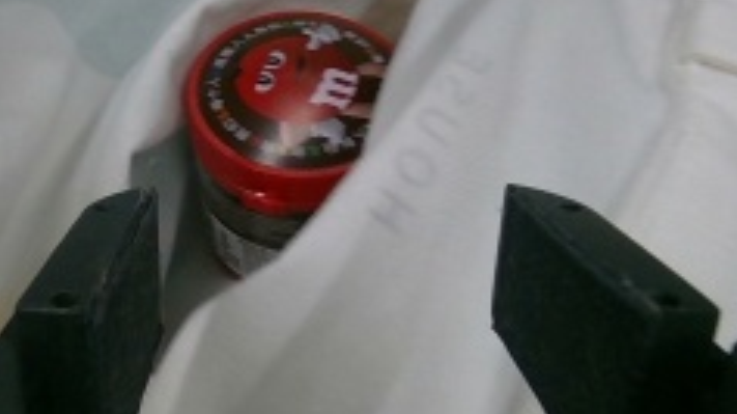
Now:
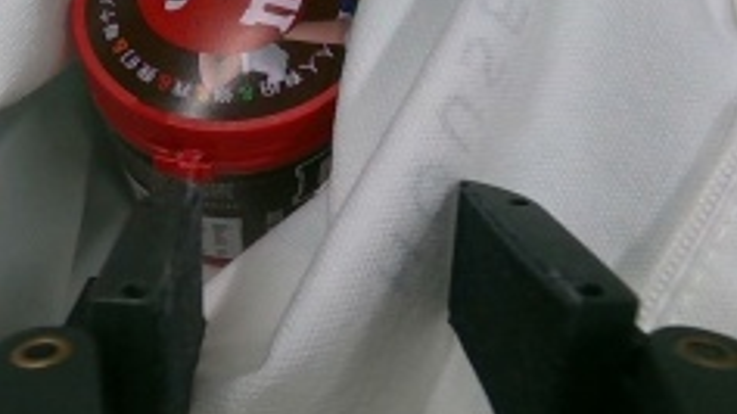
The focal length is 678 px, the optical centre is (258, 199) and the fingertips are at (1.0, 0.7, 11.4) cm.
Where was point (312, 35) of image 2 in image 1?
[362, 113]
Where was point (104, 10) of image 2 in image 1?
[210, 89]
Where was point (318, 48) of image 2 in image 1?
[366, 122]
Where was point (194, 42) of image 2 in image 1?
[277, 114]
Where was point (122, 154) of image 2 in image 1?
[211, 198]
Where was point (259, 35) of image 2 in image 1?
[324, 111]
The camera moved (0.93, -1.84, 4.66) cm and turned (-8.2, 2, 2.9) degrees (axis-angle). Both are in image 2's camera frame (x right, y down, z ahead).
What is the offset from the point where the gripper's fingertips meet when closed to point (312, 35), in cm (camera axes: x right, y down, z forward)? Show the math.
Match in image 1: (362, 113)
Lens distortion: small
With the camera's turn undone = (362, 113) rotated by (8.2, -2, -2.9) degrees = (333, 8)
Disparity in y = 8 − 35 = -27 px
Pixels from centre = 8 − 199 = -191 px
Depth = (focal length × move down − pixels from centre × move ahead) ÷ disparity = (678 × (-1.84) − (-191) × 4.66) ÷ (-27) = (-1247.52 − (-890.06)) ÷ (-27) = -357.46 ÷ (-27) = 13.2 cm
Right of the camera = (x − centre x) × depth ÷ focal length = (312 − 258) × 13.2 ÷ 678 = 1.1 cm
Down from the camera = (y − centre y) × depth ÷ focal length = (35 − 199) × 13.2 ÷ 678 = -3.2 cm
Offset = (right, down, depth) − fingertips = (1.1, -3.2, 13.2) − (1.0, 0.7, 11.4) = (0.1, -3.9, 1.8) cm
Between the fingers? no
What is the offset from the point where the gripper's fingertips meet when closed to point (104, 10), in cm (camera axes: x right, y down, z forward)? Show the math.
Match in image 1: (210, 89)
Lens distortion: small
With the camera's turn undone = (210, 89) rotated by (8.2, -2, -2.9) degrees = (176, -11)
Disparity in x = 176 − 104 = 72 px
Pixels from centre = 176 − 258 = -82 px
Depth = (focal length × move right − pixels from centre × move ahead) ÷ disparity = (678 × 0.93 − (-82) × 4.66) ÷ 72 = (630.54 − (-382.12)) ÷ 72 = 1012.66 ÷ 72 = 14.1 cm
Right of the camera = (x − centre x) × depth ÷ focal length = (104 − 258) × 14.1 ÷ 678 = -3.2 cm
Down from the camera = (y − centre y) × depth ÷ focal length = (10 − 199) × 14.1 ÷ 678 = -3.9 cm
Offset = (right, down, depth) − fingertips = (-3.2, -3.9, 14.1) − (1.0, 0.7, 11.4) = (-4.2, -4.6, 2.7) cm
Between the fingers? no
